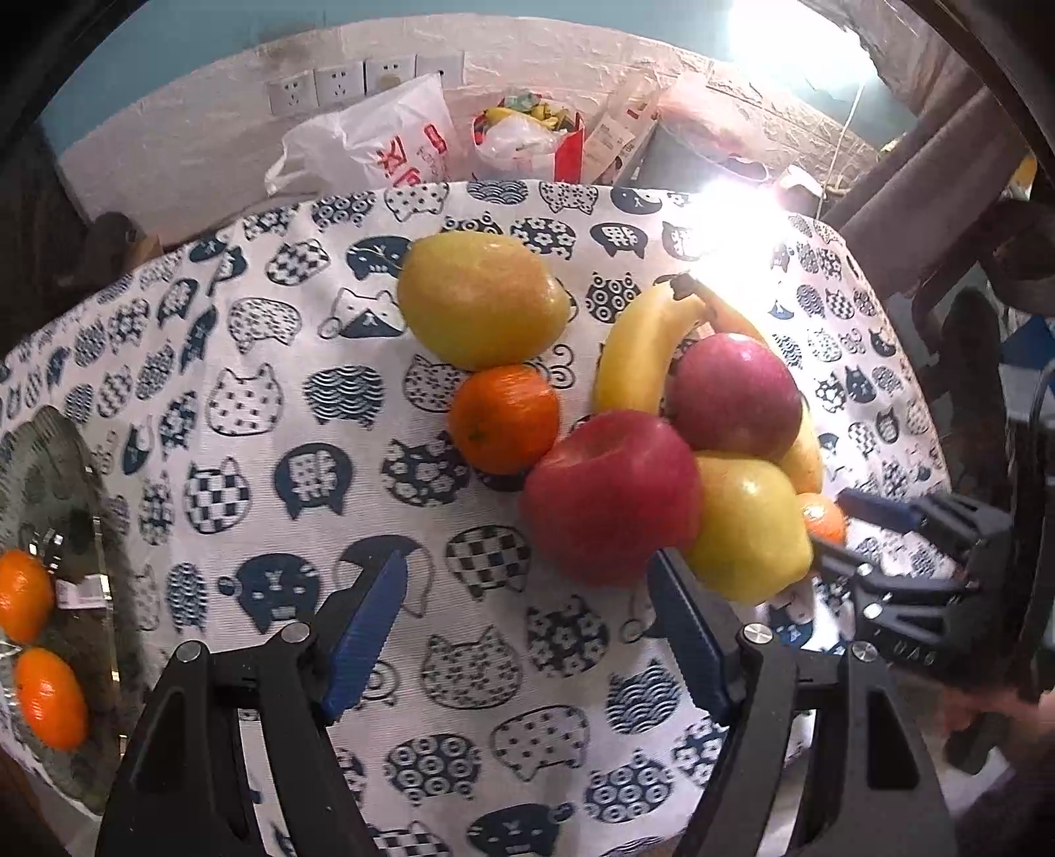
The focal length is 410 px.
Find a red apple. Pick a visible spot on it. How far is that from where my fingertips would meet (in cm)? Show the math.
Where the fingertips would meet: at (524, 551), depth ~ 13.1 cm
Red apple: at (613, 495), depth ~ 13.3 cm
Ahead = object depth - fingertip depth = 13.3 - 13.1 = 0.2 cm
Right of the fingertips ~ 3.0 cm
Down from the fingertips ~ -1.8 cm
Total distance = sqrt(ahead**2 + right**2 + down**2) = sqrt(0.2**2 + 3.0**2 + (-1.8)**2) = 3.5 cm
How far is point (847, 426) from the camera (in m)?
0.255
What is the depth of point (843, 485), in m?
0.233
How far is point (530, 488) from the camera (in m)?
0.154
